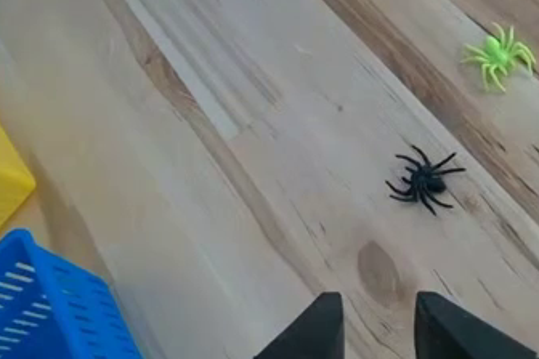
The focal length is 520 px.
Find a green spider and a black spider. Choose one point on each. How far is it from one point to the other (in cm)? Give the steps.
Green spider: pixel (502, 53), depth ≈ 23.7 cm
Black spider: pixel (427, 185), depth ≈ 23.5 cm
Difference in the image plane ≈ 7.0 cm
Depth difference = 23.7 - 23.5 = 0.2 cm
Total distance = √(difference in the image plane² + depth difference²) = √(7.0² + 0.2²) = 7.0 cm
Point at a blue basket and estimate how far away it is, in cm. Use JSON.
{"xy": [16, 353], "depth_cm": 28.4}
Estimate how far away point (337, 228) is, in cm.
24.6
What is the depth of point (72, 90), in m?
0.324
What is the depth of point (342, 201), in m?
0.248
